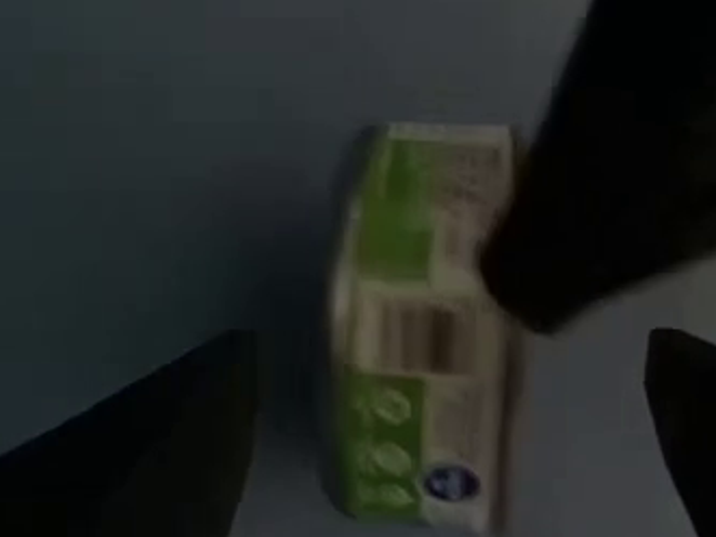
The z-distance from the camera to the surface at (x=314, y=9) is 19.9 cm.
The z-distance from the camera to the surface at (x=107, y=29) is 15.4 cm.
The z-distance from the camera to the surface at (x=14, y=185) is 13.6 cm.
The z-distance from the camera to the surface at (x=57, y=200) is 14.1 cm.
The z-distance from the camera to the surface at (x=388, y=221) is 11.8 cm.
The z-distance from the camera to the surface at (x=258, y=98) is 18.0 cm.
